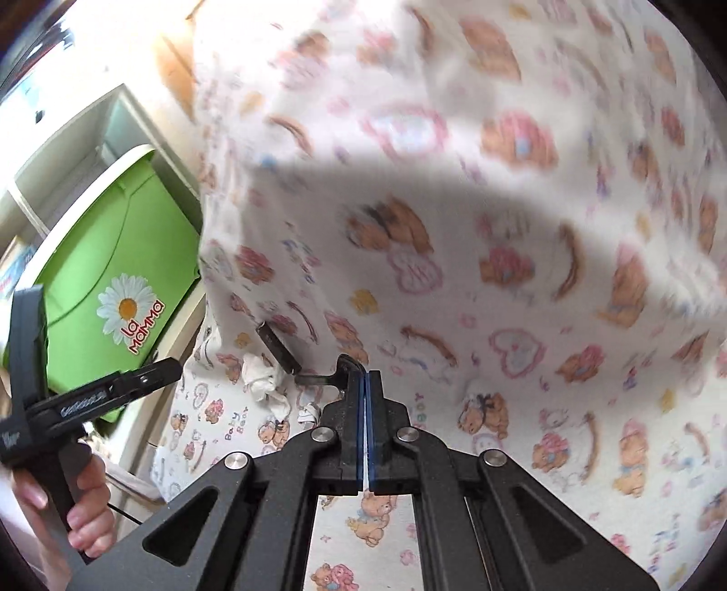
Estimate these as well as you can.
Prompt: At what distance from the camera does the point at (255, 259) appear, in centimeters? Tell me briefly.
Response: The range from the camera to the point at (255, 259) is 16.0 centimeters.

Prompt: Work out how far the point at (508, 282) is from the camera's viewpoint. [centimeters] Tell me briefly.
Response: The point at (508, 282) sits 10.5 centimeters from the camera.

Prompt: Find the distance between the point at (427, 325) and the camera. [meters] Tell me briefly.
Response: Seen from the camera, the point at (427, 325) lies at a depth of 0.141 meters.

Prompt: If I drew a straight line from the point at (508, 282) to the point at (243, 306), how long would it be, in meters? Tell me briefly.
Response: The straight-line distance between the point at (508, 282) and the point at (243, 306) is 0.196 meters.

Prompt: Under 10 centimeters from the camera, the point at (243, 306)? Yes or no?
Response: no

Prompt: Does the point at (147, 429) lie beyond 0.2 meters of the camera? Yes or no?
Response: yes

